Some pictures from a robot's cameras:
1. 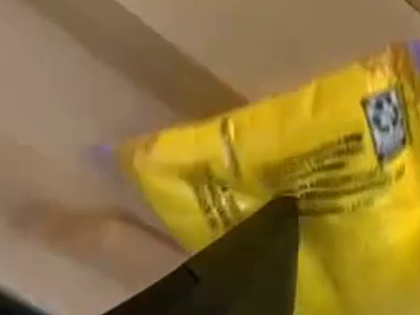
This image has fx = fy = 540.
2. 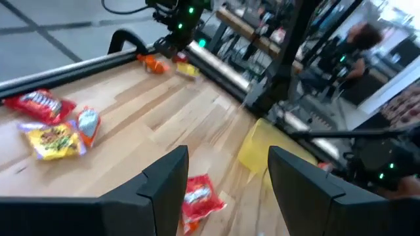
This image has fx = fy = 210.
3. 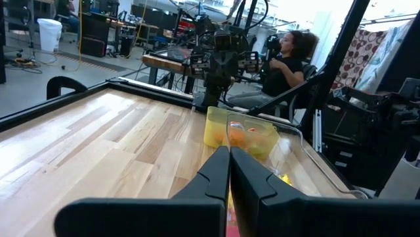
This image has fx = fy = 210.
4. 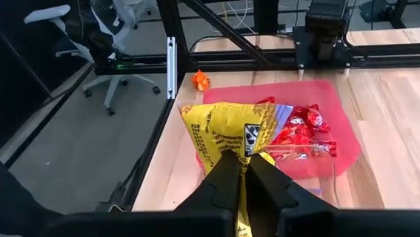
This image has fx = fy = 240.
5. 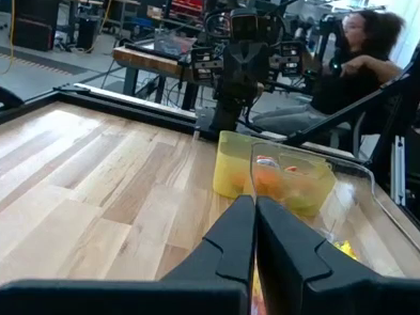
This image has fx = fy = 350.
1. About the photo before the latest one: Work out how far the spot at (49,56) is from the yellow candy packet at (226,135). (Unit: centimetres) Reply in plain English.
It's about 251.1 centimetres.
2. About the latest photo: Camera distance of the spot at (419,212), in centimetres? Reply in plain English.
I'd estimate 77.4 centimetres.
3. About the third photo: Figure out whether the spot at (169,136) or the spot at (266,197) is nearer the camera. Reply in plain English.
The spot at (266,197), I think.
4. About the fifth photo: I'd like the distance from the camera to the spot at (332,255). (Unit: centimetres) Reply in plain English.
The depth is 6.7 centimetres.
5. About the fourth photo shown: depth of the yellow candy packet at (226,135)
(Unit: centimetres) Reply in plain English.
Looks like 10.0 centimetres.
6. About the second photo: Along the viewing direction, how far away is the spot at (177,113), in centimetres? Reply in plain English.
About 51.3 centimetres from the camera.
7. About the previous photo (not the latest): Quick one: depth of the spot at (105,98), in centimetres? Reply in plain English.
It's roughly 193.6 centimetres from the lens.
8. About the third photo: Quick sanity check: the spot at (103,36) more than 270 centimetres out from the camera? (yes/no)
Yes
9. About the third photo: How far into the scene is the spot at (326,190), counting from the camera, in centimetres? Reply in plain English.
The camera is 47.7 centimetres from the spot at (326,190).
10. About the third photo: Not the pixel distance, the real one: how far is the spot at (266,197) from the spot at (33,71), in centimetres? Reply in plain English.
It comes to 433.1 centimetres.
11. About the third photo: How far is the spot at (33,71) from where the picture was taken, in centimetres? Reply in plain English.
About 328.2 centimetres.
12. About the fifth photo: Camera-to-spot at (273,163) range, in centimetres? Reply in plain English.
Estimated at 57.6 centimetres.
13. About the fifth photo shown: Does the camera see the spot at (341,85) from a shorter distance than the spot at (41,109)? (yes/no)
No
